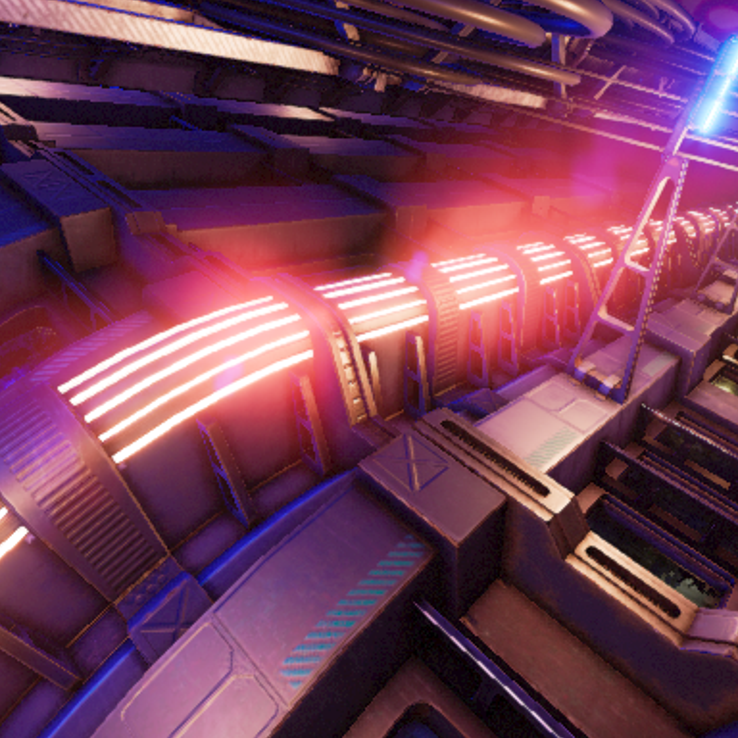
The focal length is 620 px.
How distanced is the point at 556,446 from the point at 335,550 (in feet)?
7.82

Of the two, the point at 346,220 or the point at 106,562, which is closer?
the point at 106,562

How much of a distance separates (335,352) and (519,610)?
206cm

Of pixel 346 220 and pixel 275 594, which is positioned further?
pixel 346 220

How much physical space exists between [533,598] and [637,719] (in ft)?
2.45

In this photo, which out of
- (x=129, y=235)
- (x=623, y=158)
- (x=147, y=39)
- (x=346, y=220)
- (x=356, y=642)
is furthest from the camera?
(x=623, y=158)

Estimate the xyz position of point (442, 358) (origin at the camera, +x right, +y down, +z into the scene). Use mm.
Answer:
(704, -127, 6015)

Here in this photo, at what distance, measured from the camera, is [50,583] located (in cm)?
365

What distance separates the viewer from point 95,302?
5170 mm

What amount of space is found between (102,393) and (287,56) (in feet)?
11.9

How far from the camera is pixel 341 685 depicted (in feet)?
10.7

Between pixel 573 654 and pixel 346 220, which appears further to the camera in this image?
pixel 346 220

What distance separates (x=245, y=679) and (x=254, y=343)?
6.83 ft

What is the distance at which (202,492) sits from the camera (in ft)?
13.8

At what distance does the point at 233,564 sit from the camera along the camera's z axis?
12.9 ft

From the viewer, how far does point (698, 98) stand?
5.01 m

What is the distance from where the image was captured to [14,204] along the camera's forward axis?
5.98 metres

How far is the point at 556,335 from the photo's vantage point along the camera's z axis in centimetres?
785

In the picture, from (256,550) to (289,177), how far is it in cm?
812

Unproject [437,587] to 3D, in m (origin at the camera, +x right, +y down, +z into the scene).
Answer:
(0.38, 1.23, 3.69)

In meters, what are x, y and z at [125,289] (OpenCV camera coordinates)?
(-2.37, -0.79, 5.81)

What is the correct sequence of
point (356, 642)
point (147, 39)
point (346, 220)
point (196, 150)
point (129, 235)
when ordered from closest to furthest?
1. point (356, 642)
2. point (147, 39)
3. point (129, 235)
4. point (346, 220)
5. point (196, 150)

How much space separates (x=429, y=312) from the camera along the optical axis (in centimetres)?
582
